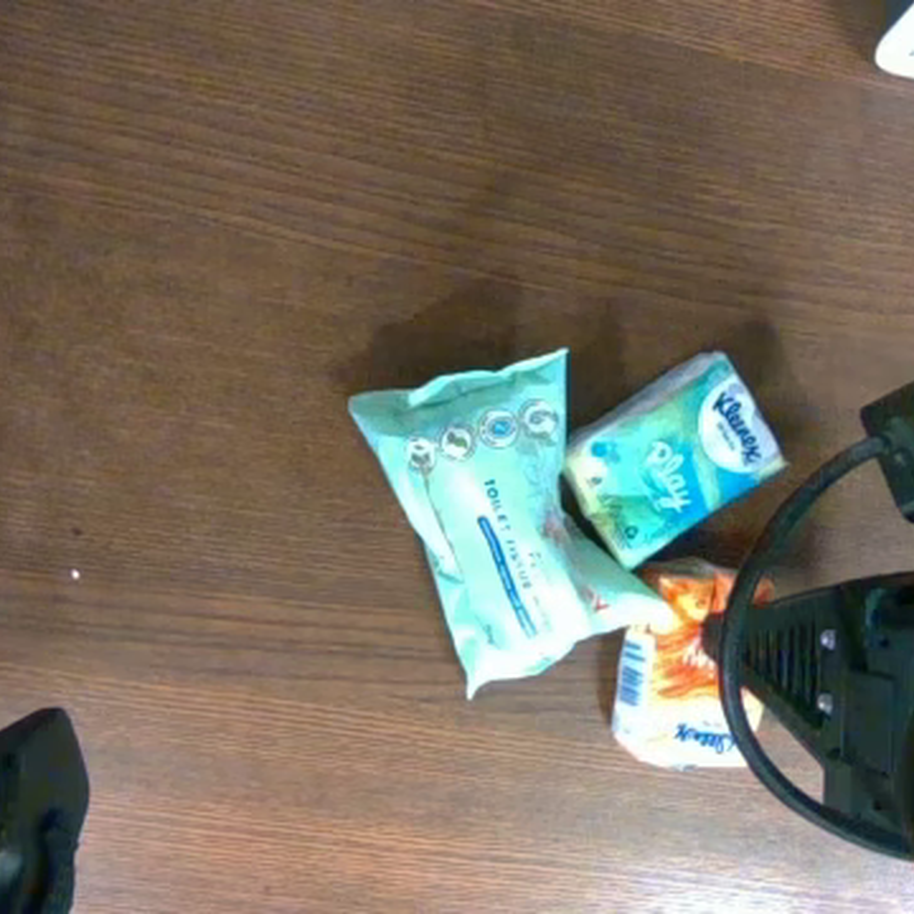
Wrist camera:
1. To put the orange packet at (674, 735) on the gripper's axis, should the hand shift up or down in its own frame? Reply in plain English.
In the end effector's frame, the vertical direction toward the orange packet at (674, 735) is down.
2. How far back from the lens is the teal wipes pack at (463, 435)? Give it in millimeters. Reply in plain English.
The teal wipes pack at (463, 435) has a depth from the camera of 293 millimeters.
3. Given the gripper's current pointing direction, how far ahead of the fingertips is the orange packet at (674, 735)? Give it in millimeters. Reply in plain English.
Moving straight along its axis, the tool tip reaches the level of the orange packet at (674, 735) after 167 millimeters.
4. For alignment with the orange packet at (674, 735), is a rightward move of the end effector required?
Yes.
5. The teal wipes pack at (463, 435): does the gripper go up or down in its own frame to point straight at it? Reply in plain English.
In the tool frame, the vertical direction toward the teal wipes pack at (463, 435) is down.
